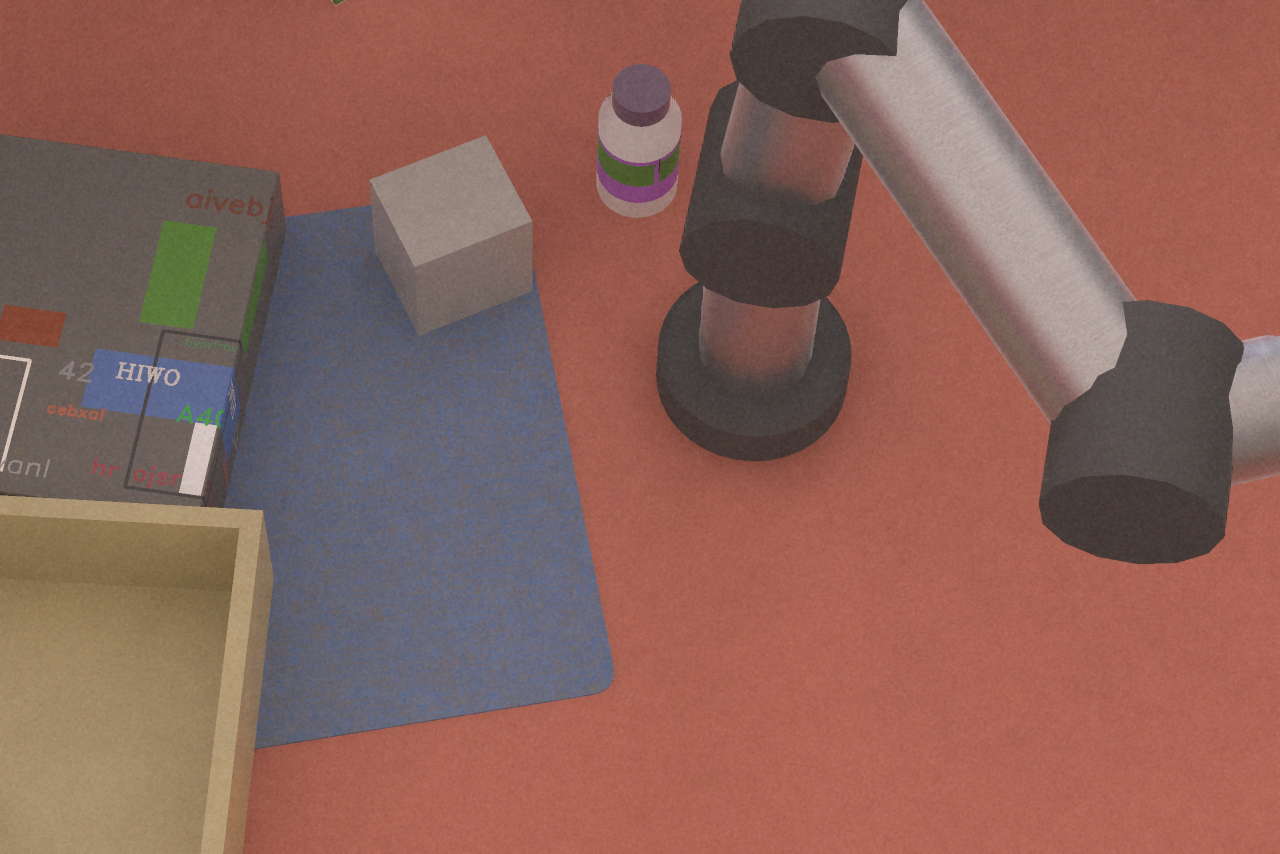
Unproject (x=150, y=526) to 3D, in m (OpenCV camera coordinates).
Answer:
(-0.235, 0.048, 1.580)

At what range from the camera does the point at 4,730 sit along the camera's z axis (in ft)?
5.255

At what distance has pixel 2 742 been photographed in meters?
1.599

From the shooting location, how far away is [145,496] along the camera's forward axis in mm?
1602

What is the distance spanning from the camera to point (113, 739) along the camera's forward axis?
160.1 centimetres

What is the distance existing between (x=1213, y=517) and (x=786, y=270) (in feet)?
0.944

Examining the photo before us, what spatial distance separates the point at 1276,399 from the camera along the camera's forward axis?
134.7cm

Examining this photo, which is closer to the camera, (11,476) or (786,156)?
(786,156)

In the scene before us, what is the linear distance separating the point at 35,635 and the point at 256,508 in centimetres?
12.8

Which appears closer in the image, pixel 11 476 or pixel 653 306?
pixel 11 476

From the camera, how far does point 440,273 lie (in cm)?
167.2

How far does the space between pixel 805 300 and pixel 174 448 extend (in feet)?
1.051

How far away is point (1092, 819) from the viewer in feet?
5.253

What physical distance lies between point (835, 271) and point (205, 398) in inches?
12.91

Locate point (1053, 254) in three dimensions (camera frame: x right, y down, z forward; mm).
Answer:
(169, -70, 1345)

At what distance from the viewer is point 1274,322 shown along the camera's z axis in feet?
5.699

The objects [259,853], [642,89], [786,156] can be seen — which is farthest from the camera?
[642,89]
